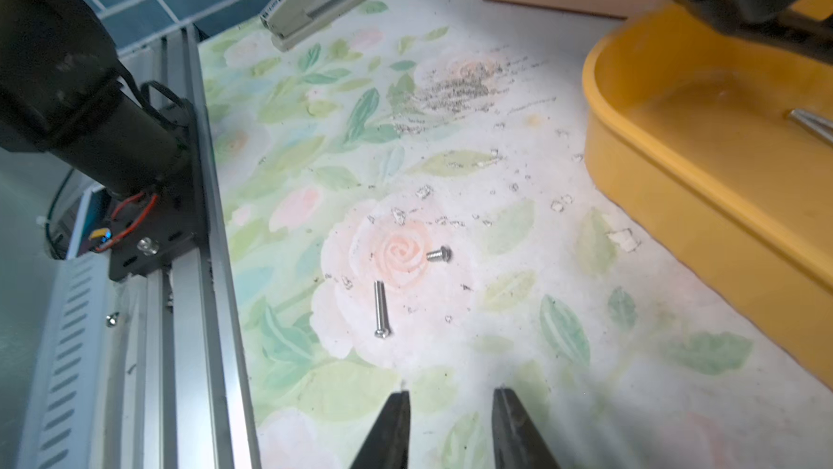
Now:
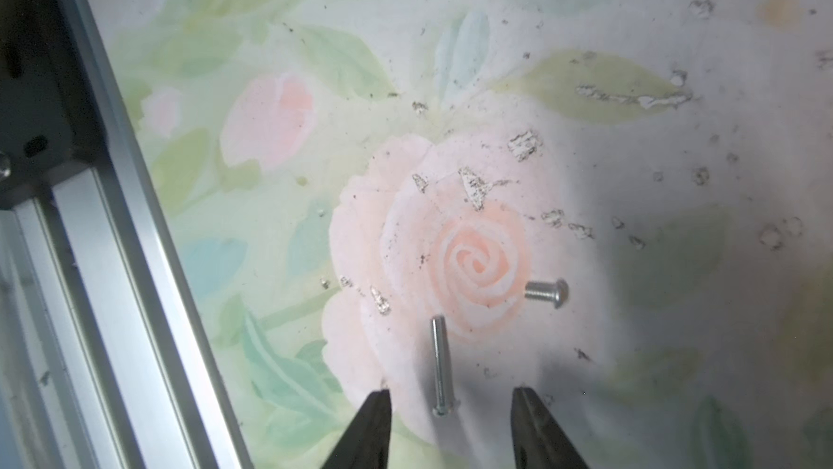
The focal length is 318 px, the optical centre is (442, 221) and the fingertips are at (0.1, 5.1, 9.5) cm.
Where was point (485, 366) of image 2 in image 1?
[408, 306]
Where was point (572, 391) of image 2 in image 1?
[462, 310]
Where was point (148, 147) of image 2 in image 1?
[230, 231]
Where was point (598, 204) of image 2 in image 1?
[464, 210]
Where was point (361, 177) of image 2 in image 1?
[340, 223]
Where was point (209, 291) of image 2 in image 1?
[247, 298]
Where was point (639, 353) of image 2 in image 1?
[499, 279]
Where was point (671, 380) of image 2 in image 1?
[521, 290]
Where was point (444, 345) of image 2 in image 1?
[382, 295]
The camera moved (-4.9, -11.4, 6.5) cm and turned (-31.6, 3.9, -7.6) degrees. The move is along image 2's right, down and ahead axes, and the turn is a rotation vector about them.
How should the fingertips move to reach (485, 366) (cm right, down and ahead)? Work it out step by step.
Same point in image 1: (408, 306)
Lens distortion: small
With the camera's turn undone = (408, 306) rotated by (31.6, -3.9, 7.6) degrees = (386, 119)
Disparity in y = 119 - 366 = -247 px
Pixels from centre = 119 - 221 = -102 px
Depth = (focal length * move down - pixels from centre * move ahead) / disparity = (318 * (-11.4) - (-102) * 6.5) / (-247) = (-3625.2 - (-663)) / (-247) = -2962.2 / (-247) = 12.0 cm
Right of the camera ≈ 1.6 cm
Down from the camera ≈ 5.1 cm
From the fingertips = (right, down, depth) - fingertips = (1.6, 5.1, 12.0) - (0.1, 5.1, 9.5) = (1.5, 0.0, 2.5) cm
Between the fingers? no
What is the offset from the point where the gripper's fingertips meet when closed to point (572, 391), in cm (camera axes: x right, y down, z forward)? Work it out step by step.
Same point in image 1: (462, 310)
Lens distortion: small
With the camera's turn undone = (462, 310) rotated by (31.6, -3.9, 7.6) degrees = (440, 131)
Disparity in y = 131 - 391 = -260 px
Pixels from centre = 131 - 221 = -90 px
Depth = (focal length * move down - pixels from centre * move ahead) / disparity = (318 * (-11.4) - (-90) * 6.5) / (-260) = (-3625.2 - (-585)) / (-260) = -3040.2 / (-260) = 11.7 cm
Right of the camera ≈ 4.8 cm
Down from the camera ≈ 5.8 cm
From the fingertips = (right, down, depth) - fingertips = (4.8, 5.8, 11.7) - (0.1, 5.1, 9.5) = (4.7, 0.7, 2.2) cm
Between the fingers? no
